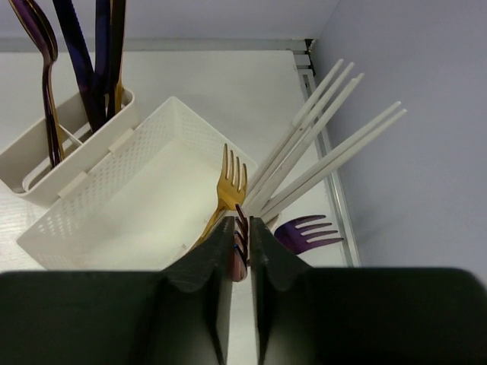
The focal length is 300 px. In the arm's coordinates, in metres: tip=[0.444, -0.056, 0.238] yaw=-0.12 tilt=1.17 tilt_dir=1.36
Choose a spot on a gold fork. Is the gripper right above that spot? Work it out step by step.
Gold fork: at (230, 179)
Going straight down, the gripper lands at: (204, 254)
Gap right in the picture: about 0.001 m
Gap up in the picture: about 0.034 m
Picture right, in the arm's axes = (cos(yaw), sin(yaw)) = (cos(-0.12), sin(-0.12)) = (0.993, -0.120)
Picture up, in the arm's axes = (-sin(yaw), cos(yaw)) = (0.120, 0.993)
Move = gap right * picture right + gap up * picture up = 0.001 * (0.993, -0.120) + 0.034 * (0.120, 0.993) = (0.005, 0.034) m
Goal = tip + move = (0.444, -0.056) + (0.005, 0.034) = (0.449, -0.022) m
Distance to move = sqrt(0.005^2 + 0.034^2) = 0.034 m
Lined up (within 0.02 m)? 0.034 >= 0.02, so no
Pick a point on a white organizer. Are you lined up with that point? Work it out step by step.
White organizer: at (114, 199)
Going straight down, the gripper lands at: (204, 254)
Gap right in the picture: about -0.111 m
Gap up in the picture: about 0.063 m
Picture right, in the arm's axes = (cos(yaw), sin(yaw)) = (cos(-0.12), sin(-0.12)) = (0.993, -0.120)
Picture up, in the arm's axes = (-sin(yaw), cos(yaw)) = (0.120, 0.993)
Move = gap right * picture right + gap up * picture up = -0.111 * (0.993, -0.120) + 0.063 * (0.120, 0.993) = (-0.103, 0.076) m
Goal = tip + move = (0.444, -0.056) + (-0.103, 0.076) = (0.341, 0.020) m
Distance to move = sqrt((-0.103)^2 + 0.076^2) = 0.128 m
Lined up (within 0.02 m)? 0.128 >= 0.02, so no
